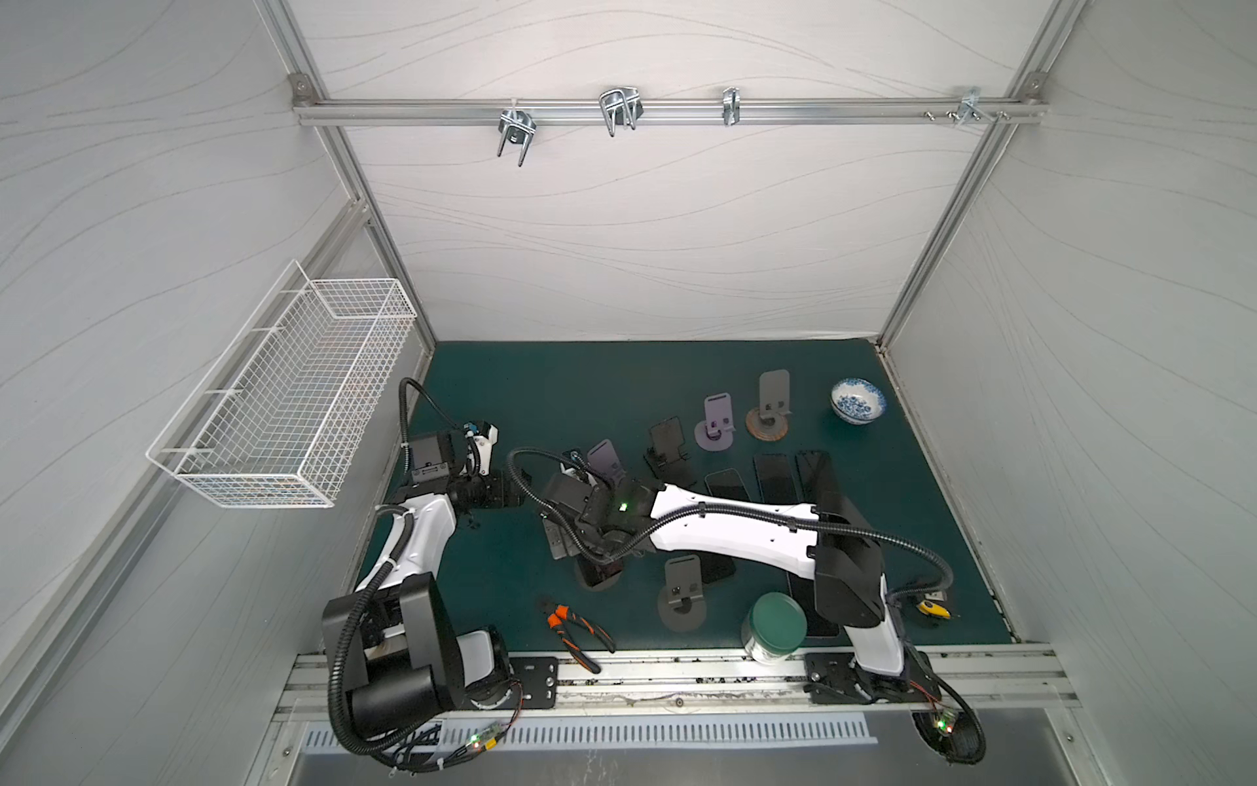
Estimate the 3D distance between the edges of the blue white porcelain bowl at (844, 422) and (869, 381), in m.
0.118
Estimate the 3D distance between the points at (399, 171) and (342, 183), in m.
0.107
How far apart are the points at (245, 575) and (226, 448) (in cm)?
19.6
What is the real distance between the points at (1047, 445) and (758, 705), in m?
0.632
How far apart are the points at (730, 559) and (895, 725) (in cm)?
48.1
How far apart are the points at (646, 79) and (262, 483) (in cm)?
81.9
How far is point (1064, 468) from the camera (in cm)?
75.8
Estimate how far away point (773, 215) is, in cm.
101.2
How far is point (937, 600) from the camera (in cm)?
80.8
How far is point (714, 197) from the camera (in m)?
0.978
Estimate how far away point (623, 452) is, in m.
0.945
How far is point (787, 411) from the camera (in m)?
1.027
